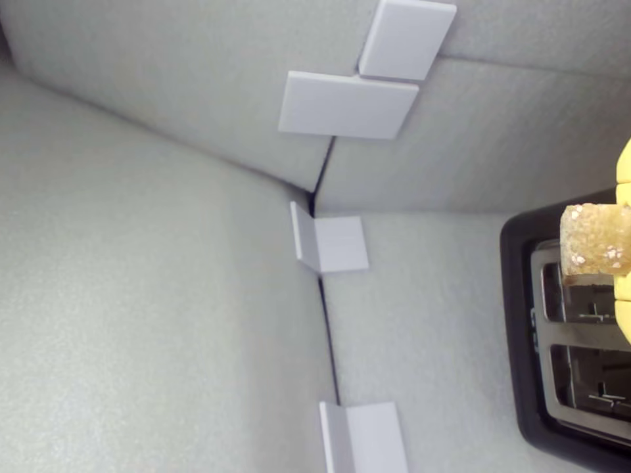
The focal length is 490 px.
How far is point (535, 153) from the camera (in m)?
0.613
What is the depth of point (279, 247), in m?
0.535
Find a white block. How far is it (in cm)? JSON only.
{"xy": [338, 106], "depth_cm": 48.3}
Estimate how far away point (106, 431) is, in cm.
30.6
